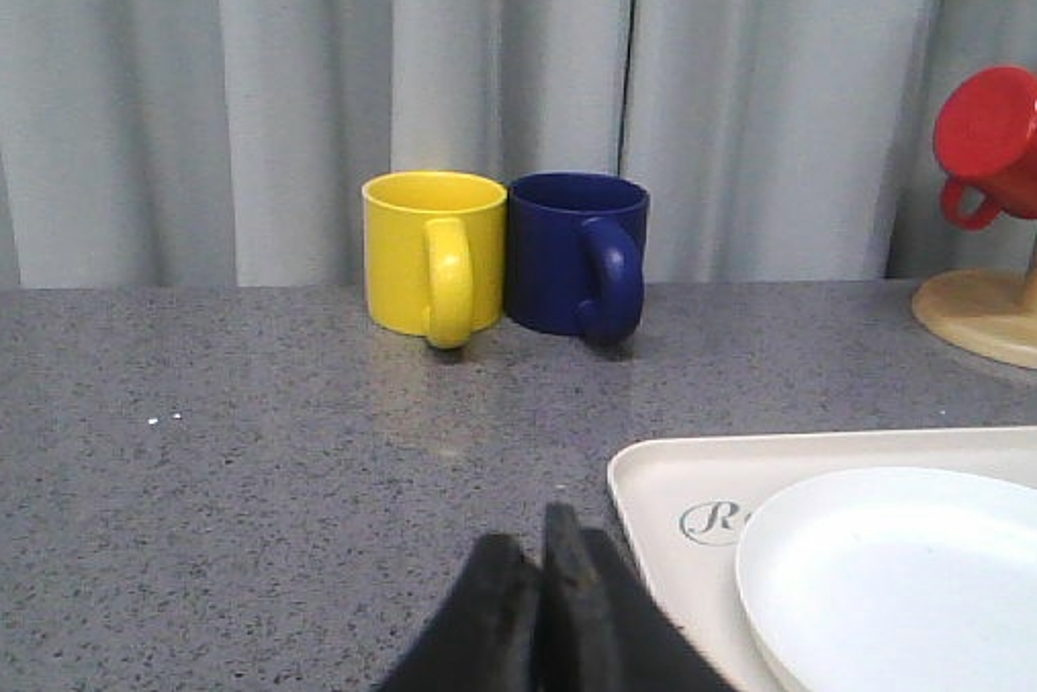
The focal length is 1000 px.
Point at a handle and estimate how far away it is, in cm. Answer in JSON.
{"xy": [610, 314], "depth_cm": 58.6}
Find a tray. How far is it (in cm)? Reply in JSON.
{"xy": [684, 492], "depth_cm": 47.1}
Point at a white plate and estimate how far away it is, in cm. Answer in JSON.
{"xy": [978, 631], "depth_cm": 38.9}
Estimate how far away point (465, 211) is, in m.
0.587
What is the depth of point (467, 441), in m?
0.507
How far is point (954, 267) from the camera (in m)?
0.755
